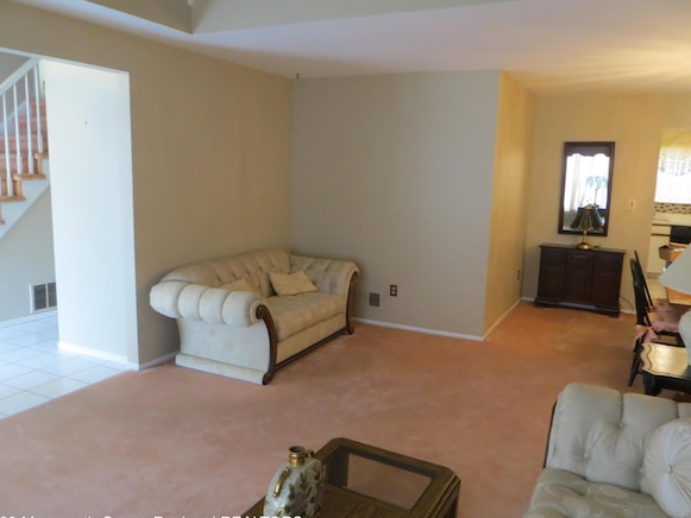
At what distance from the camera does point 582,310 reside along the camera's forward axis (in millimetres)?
6321

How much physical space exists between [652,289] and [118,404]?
7056 millimetres

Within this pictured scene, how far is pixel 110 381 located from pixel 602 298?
200 inches

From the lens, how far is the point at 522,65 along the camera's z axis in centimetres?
454

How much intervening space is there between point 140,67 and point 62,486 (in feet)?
9.11

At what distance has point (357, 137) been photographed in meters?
5.46

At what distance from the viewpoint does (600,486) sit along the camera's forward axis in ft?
6.56

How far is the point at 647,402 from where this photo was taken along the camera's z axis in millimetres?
2124

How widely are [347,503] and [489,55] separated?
3473 millimetres

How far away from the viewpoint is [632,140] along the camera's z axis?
20.1 ft

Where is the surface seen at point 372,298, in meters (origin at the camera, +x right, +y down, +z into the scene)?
(0.28, 0.40, 5.62)

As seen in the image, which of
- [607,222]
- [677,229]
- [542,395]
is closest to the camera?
[542,395]

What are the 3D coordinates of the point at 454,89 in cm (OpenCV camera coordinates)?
(97, -150, 496)

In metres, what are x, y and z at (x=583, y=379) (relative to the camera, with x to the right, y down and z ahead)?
(1.80, 0.91, 4.21)

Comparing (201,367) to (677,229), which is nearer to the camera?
(201,367)

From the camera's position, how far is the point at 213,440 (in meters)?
3.15

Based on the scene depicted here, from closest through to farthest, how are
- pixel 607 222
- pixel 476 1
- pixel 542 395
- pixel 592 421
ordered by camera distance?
pixel 592 421 → pixel 476 1 → pixel 542 395 → pixel 607 222

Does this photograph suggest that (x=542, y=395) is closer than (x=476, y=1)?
No

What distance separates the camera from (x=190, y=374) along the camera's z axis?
13.6 ft

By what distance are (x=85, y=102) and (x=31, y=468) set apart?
2.63 m

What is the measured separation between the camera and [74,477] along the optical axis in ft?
9.01

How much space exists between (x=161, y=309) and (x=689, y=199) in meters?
8.07

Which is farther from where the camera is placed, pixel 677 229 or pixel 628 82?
pixel 677 229
